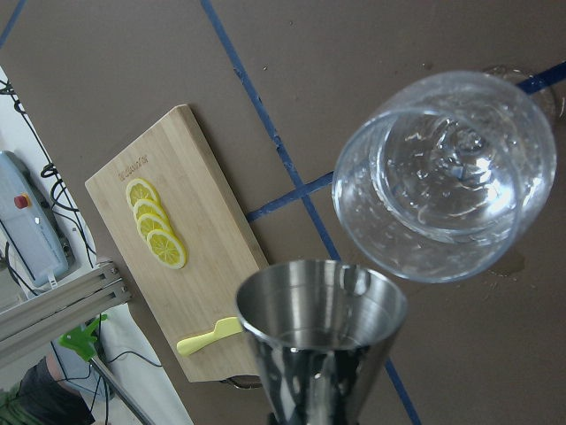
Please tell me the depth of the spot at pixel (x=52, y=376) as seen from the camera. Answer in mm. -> Its depth is about 1264 mm.
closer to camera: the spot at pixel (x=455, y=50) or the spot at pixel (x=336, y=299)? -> It looks like the spot at pixel (x=336, y=299) is nearer.
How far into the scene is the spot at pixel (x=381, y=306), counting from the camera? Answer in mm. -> Depth: 166 mm.
